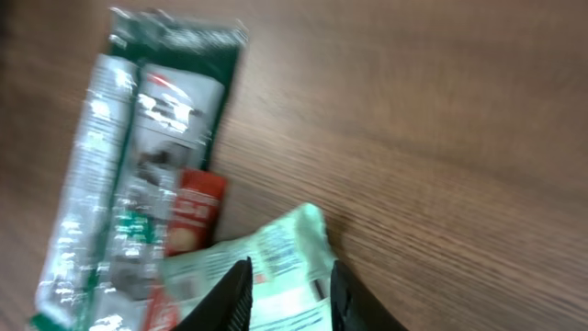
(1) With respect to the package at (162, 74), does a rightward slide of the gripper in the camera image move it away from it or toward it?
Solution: away from it
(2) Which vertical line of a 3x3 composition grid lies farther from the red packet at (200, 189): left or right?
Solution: right
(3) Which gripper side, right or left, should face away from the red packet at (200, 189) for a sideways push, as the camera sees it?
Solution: right
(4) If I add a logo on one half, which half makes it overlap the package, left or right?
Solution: left
